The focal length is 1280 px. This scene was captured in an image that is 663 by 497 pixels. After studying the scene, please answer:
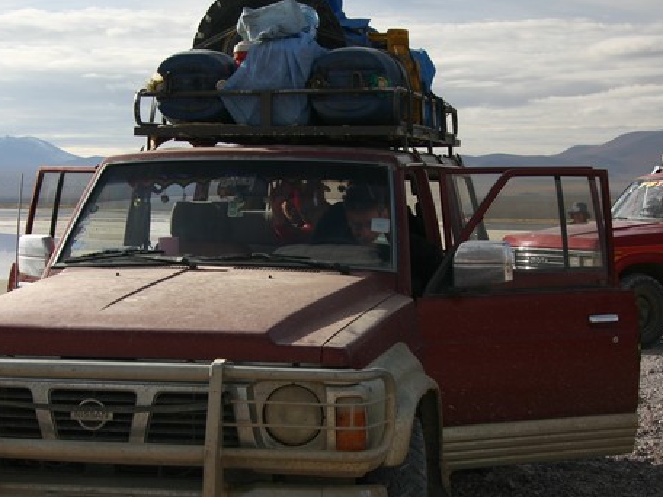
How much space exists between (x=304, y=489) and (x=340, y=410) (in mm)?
310

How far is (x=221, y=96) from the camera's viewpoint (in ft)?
22.6

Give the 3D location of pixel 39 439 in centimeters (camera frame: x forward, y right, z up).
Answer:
(454, -104, -68)

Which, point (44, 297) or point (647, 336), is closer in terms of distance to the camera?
point (44, 297)

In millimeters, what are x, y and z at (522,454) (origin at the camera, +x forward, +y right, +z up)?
(6165, 919, -989)

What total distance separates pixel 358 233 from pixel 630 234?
28.6 feet

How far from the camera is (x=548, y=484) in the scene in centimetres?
768

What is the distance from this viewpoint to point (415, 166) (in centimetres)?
638

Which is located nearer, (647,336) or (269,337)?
(269,337)

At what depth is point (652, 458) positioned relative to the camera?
27.8 feet

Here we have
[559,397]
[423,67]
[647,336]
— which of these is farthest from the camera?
[647,336]

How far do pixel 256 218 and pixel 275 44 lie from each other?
4.54ft

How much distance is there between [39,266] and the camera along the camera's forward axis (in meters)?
6.23

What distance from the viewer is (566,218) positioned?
6.31 meters

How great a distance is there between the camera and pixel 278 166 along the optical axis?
20.0 ft

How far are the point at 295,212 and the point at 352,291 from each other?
753mm

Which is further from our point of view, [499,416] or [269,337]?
[499,416]

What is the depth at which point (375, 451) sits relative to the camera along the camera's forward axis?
446cm

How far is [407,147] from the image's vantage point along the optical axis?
22.7 feet

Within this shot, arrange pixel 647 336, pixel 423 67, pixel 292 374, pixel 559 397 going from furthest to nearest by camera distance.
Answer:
pixel 647 336 > pixel 423 67 > pixel 559 397 > pixel 292 374

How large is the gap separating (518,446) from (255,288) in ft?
5.57

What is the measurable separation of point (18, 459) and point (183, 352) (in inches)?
31.9

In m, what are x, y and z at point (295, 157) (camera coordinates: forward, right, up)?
(6.12, -0.17, 0.43)
